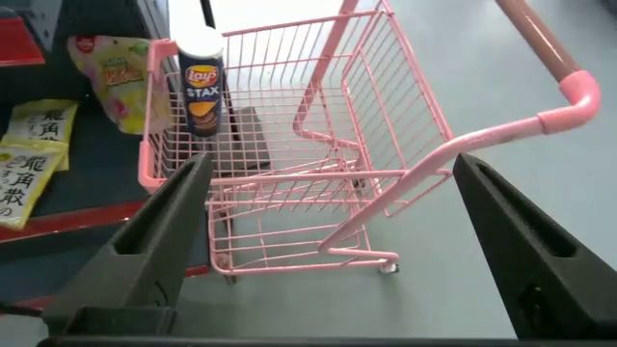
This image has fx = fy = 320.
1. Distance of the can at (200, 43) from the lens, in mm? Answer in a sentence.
The can at (200, 43) is at a depth of 467 millimeters.
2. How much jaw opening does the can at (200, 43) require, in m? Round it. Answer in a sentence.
In reality, the can at (200, 43) is 0.06 meters wide.
